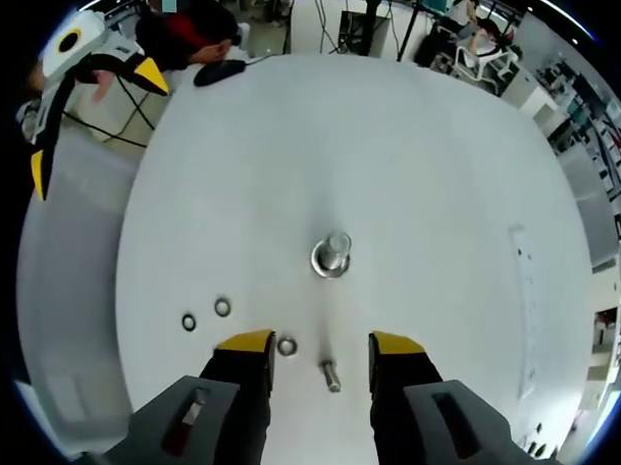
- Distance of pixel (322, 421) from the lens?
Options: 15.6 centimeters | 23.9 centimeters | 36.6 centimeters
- 15.6 centimeters
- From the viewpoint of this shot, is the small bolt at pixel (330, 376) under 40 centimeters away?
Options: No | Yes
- Yes
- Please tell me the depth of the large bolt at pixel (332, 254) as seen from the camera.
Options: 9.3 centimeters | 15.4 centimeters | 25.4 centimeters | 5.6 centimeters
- 15.4 centimeters
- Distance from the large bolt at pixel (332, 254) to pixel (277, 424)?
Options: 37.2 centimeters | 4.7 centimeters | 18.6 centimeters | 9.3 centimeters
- 18.6 centimeters
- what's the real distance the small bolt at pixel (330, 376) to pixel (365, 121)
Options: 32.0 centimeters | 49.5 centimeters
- 32.0 centimeters
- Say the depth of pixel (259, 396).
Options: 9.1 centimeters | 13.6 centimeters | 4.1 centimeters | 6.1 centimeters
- 6.1 centimeters
